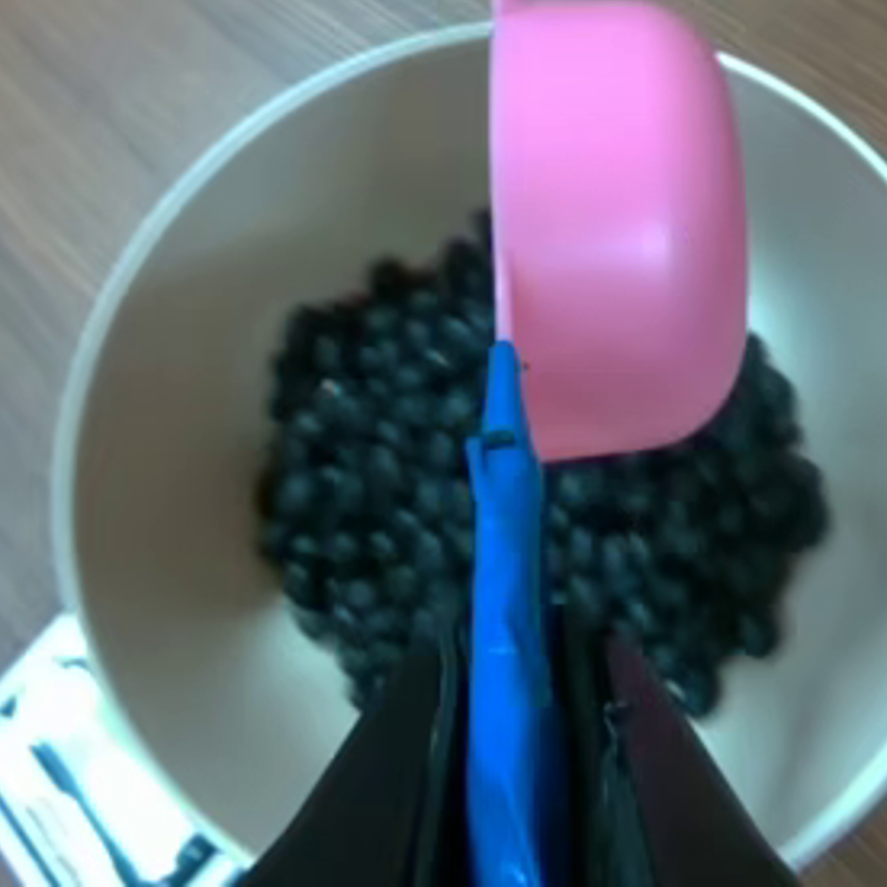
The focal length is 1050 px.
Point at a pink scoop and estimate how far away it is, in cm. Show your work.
Location: (615, 143)
Endpoints: (611, 0), (627, 450)
Span in the image = sqrt((627 - 611)**2 + (450 - 0)**2) = 450 px
True span ~ 6.5 cm
Distance from the camera = focal length * true span / span in the image = 1050 * 6.5 / 450 = 15.2 cm
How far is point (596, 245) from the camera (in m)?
0.14
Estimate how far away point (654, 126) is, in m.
0.14
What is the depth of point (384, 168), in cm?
23.9
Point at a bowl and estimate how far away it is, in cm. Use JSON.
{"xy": [342, 181], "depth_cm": 23.5}
